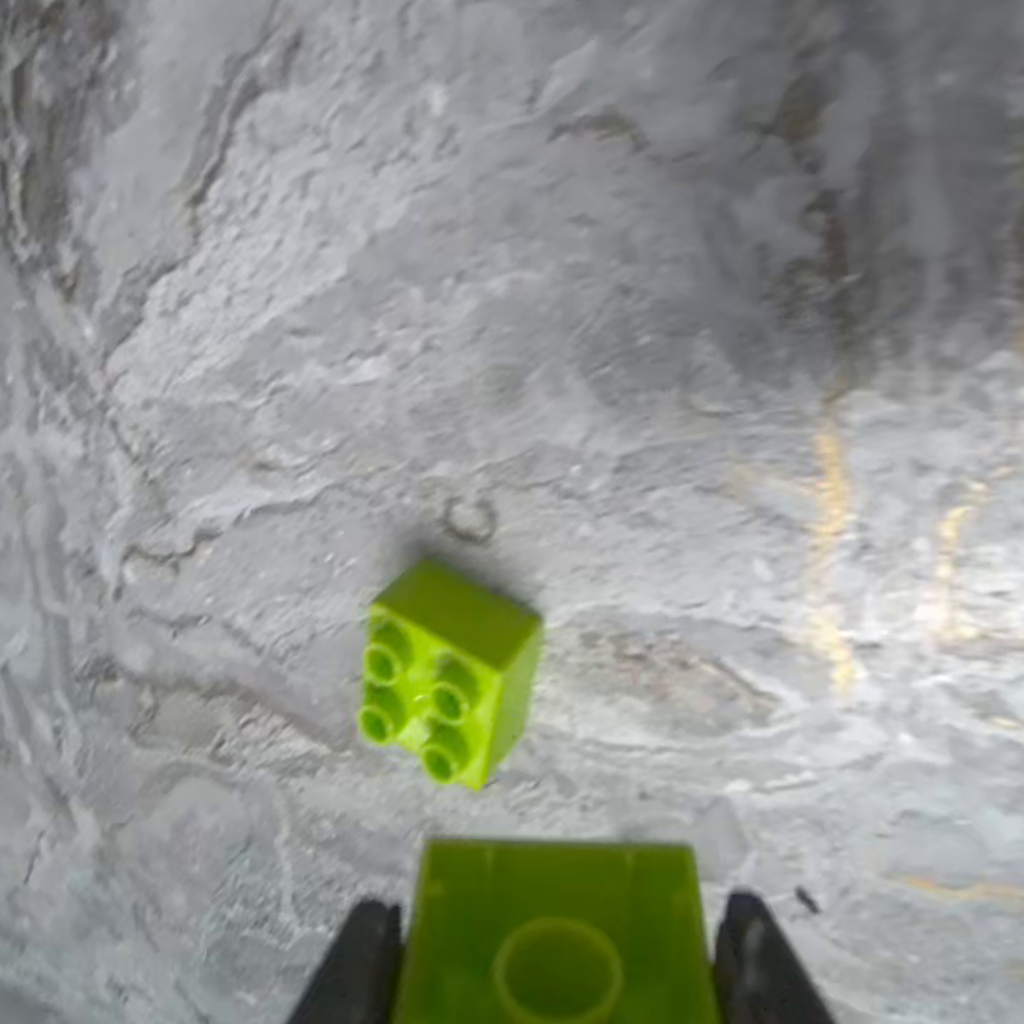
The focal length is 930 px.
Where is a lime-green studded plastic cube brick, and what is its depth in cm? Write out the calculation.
Position in the image: (454, 645)
Opposite edges: (404, 747), (487, 591)
Size in pixels = sqrt((487 - 404)**2 + (747 - 591)**2) = 177 px
Physical size ~ 3.5 cm
Depth = focal length * physical size / size in pixels = 930 * 3.5 / 177 = 18.4 cm
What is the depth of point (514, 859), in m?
0.09
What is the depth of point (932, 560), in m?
0.15
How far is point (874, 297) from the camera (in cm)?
13.8
